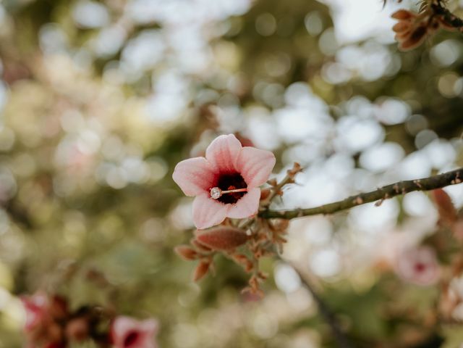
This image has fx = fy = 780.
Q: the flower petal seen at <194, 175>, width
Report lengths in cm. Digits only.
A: 2.0
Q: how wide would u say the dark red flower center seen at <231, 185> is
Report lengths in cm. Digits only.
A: 1.7
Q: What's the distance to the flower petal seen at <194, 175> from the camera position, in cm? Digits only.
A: 41.3
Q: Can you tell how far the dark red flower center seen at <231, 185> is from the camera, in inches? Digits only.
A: 16.8
